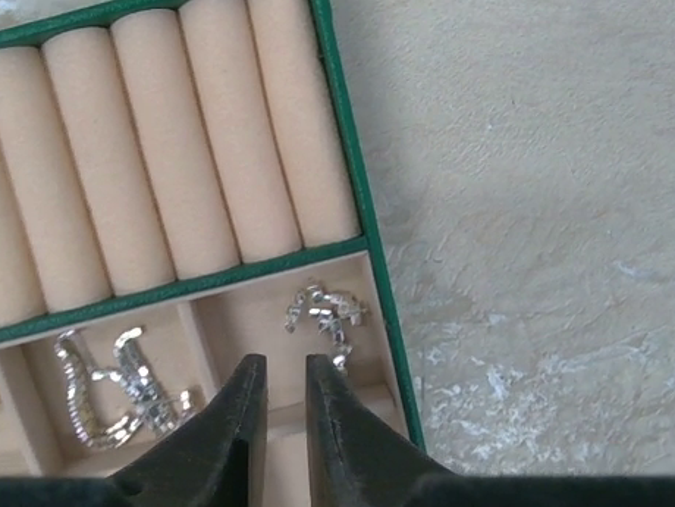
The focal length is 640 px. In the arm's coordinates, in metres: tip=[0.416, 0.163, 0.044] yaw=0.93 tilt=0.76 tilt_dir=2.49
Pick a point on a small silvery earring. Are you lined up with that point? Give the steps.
Small silvery earring: at (329, 306)
Going straight down, the gripper lands at: (285, 345)
Offset right in the image: about 0.012 m
Offset up in the image: about 0.011 m
Image right, in the arm's axes = (cos(yaw), sin(yaw)) = (cos(0.93), sin(0.93)) = (0.598, 0.802)
Image up, in the arm's axes = (-sin(yaw), cos(yaw)) = (-0.802, 0.598)
Move = offset right * image right + offset up * image up = 0.012 * (0.598, 0.802) + 0.011 * (-0.802, 0.598) = (-0.002, 0.016) m
Goal = tip + move = (0.416, 0.163) + (-0.002, 0.016) = (0.414, 0.179) m
Length of the move = sqrt((-0.002)^2 + 0.016^2) = 0.016 m
Lined up (within 0.02 m)? 0.016 < 0.02, so yes
